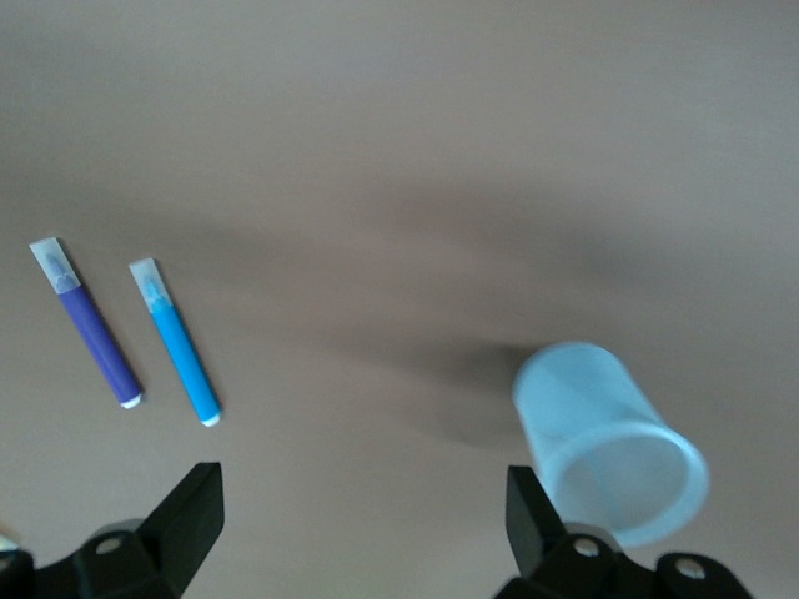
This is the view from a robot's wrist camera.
**Give me the signed offset of the pale blue cup from the camera along each of the axes x right, y down, z forward, in cm.**
(14.6, 11.6, 32.7)

